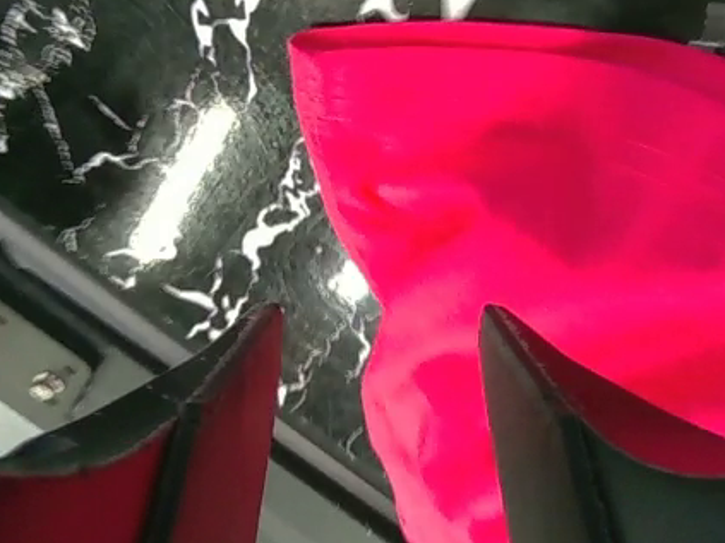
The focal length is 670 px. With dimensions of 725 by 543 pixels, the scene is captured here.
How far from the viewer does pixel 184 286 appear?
0.896ft

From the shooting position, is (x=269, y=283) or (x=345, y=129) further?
(x=269, y=283)

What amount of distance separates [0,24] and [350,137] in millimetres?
129

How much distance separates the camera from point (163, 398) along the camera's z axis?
9.5cm

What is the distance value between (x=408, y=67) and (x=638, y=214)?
2.75 inches

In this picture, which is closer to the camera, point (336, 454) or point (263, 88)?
point (263, 88)

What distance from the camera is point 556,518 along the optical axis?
8.4cm

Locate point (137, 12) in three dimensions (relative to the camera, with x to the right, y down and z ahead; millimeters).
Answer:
(-67, -78, 199)

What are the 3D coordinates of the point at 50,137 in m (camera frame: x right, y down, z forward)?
(-0.114, -0.049, 0.247)

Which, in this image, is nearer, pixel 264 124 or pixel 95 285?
pixel 264 124

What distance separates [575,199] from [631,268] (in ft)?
0.07

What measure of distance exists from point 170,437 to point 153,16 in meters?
0.16

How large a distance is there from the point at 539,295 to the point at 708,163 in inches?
2.10

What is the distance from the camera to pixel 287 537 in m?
0.37

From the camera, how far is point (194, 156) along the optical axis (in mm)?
227

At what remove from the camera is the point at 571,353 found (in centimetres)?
18.1

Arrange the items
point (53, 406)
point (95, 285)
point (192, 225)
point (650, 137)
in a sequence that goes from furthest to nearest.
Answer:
point (53, 406), point (95, 285), point (192, 225), point (650, 137)

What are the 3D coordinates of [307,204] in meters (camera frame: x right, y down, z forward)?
(-0.018, -0.022, 0.222)

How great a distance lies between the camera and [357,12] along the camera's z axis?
0.17 metres

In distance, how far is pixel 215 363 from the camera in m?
0.11

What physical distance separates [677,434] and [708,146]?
10.1 centimetres

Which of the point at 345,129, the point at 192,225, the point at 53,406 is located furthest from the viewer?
the point at 53,406

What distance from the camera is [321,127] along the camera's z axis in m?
0.19
